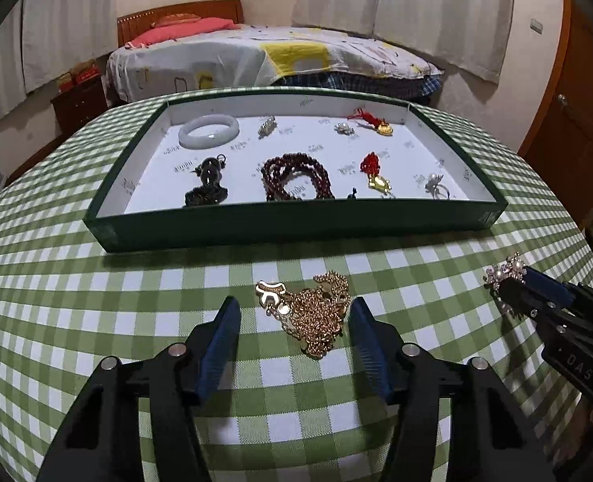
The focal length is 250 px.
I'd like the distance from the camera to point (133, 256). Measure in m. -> About 0.140 meters
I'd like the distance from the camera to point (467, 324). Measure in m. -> About 0.125 meters
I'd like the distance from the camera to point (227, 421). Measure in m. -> About 0.088 meters
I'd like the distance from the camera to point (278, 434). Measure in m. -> About 0.086 meters
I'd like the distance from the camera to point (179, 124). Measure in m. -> About 0.263 meters
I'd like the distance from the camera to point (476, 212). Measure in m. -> About 0.157 meters
